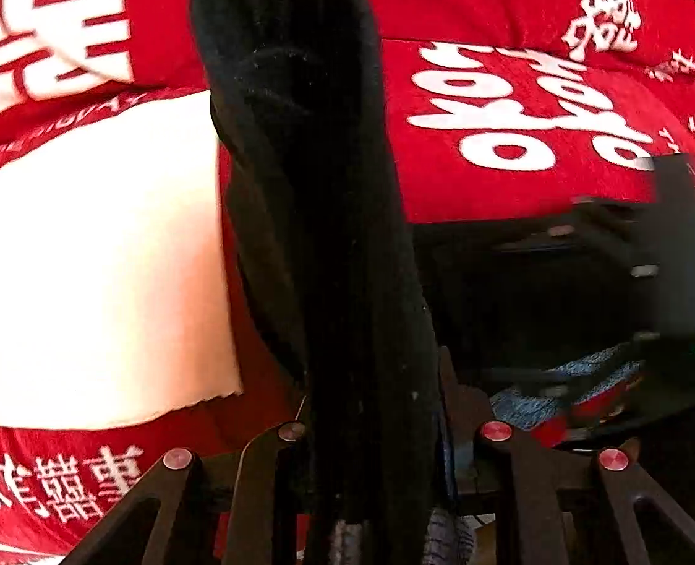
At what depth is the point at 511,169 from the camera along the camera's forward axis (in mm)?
367

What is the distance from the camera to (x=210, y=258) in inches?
12.35

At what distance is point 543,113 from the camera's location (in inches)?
16.36

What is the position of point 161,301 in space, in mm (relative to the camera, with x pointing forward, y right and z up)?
(294, -157, -17)

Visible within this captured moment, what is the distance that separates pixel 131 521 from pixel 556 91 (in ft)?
2.02

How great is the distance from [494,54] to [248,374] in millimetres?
552

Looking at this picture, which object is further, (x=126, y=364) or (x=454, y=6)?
(x=454, y=6)

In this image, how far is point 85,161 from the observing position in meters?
0.33

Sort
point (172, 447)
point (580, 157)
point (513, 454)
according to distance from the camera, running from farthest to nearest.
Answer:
point (580, 157), point (172, 447), point (513, 454)

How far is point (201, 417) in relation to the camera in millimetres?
264

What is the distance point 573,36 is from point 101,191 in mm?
712

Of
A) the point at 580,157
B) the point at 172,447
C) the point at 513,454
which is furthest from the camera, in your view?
the point at 580,157

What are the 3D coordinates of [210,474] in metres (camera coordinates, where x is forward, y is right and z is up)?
(0.074, -0.032, -0.043)

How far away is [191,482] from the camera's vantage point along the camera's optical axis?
0.222ft

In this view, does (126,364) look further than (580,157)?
No

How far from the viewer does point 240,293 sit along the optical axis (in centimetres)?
30.5

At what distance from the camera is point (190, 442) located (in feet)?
0.84

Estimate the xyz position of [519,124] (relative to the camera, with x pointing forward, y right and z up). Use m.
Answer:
(0.401, 0.205, 0.192)

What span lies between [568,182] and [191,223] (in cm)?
39.5

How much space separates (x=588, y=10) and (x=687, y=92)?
44.2 centimetres

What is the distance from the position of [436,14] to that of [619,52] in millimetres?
398

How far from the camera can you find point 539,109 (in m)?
0.42

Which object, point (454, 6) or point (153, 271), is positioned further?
point (454, 6)
